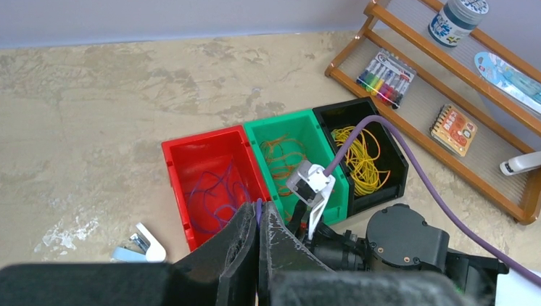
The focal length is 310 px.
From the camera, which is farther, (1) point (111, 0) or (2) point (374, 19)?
(2) point (374, 19)

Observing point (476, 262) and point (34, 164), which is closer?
point (476, 262)

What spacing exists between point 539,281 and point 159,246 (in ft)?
1.35

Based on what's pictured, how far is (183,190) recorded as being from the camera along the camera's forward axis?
1.597 ft

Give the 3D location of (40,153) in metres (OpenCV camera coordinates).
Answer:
(-0.343, 0.001, 0.467)

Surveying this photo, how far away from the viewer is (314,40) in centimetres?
70.3

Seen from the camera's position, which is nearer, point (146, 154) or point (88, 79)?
point (146, 154)

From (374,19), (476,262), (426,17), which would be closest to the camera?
(476,262)

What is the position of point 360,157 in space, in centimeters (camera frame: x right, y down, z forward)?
(16.1, 0.9, 55.8)

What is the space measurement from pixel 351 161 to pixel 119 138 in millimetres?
392

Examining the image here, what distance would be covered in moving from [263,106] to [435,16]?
1.131ft

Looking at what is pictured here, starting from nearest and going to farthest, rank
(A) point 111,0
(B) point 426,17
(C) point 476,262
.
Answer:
(C) point 476,262, (A) point 111,0, (B) point 426,17

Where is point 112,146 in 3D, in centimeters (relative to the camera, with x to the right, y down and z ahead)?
(-24.9, -1.0, 49.5)

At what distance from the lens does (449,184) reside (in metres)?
0.61

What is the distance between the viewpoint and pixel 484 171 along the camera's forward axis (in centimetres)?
62.3

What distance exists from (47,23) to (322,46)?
1.708 ft

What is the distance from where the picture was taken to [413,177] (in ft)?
1.96

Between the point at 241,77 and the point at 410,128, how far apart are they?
35.3 cm

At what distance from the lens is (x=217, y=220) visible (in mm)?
479

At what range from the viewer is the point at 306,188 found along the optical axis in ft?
1.07

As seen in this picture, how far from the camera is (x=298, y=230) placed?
0.35 metres

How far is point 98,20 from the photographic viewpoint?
0.55 metres

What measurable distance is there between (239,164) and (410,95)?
0.42m
